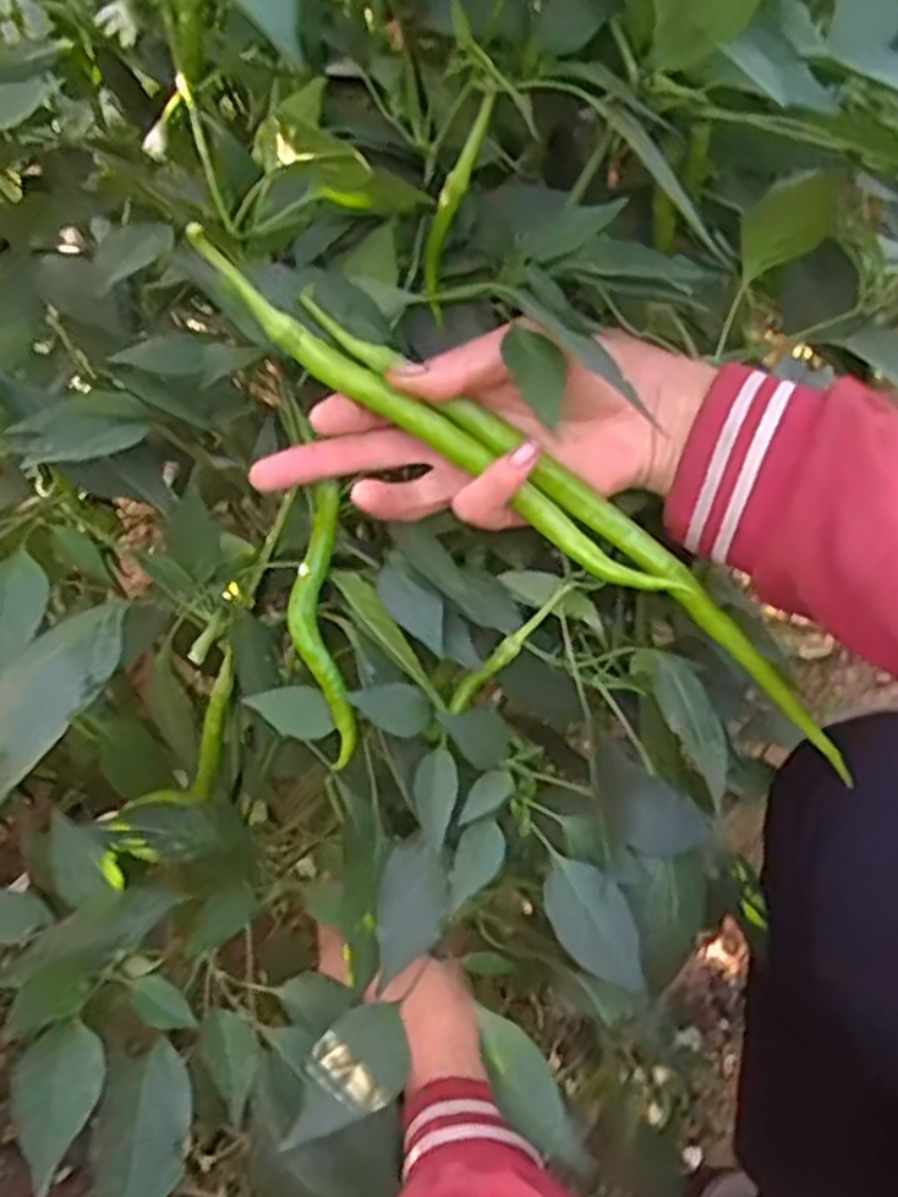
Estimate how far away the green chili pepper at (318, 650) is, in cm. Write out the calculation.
Edge pixels: (318, 486), (338, 772)
Physical size ≈ 12.8 cm
Apparent size = √((338 − 318)² + (772 − 486)²) = 287 px
Focal length ≈ 940 px
Depth = focal length × physical size / apparent size = 940 × 12.8 / 287 = 41.9 cm
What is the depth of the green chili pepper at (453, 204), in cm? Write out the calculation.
Edge pixels: (491, 89), (433, 316)
Physical size ≈ 9.3 cm
Apparent size = √((491 − 433)² + (316 − 89)²) = 234 px
Depth = focal length × physical size / apparent size = 940 × 9.3 / 234 = 37.4 cm
